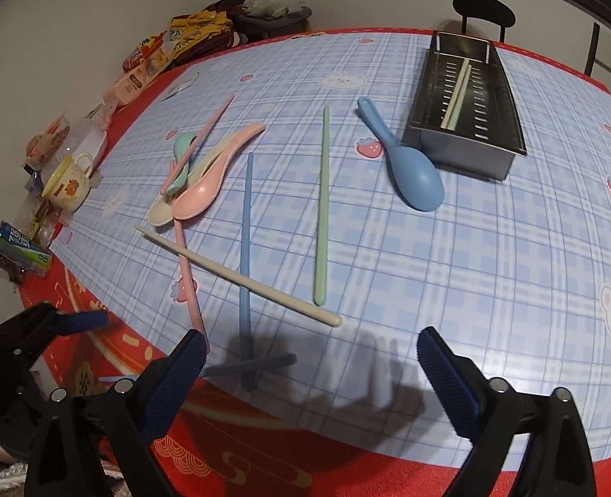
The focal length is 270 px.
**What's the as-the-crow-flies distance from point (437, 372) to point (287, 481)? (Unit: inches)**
5.0

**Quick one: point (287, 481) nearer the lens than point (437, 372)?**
No.

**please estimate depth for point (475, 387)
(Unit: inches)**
2.4

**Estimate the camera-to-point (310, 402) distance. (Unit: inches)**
5.8

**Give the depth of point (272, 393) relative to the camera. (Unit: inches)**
6.2

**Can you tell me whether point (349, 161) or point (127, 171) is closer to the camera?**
point (349, 161)

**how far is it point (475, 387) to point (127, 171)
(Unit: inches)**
19.6

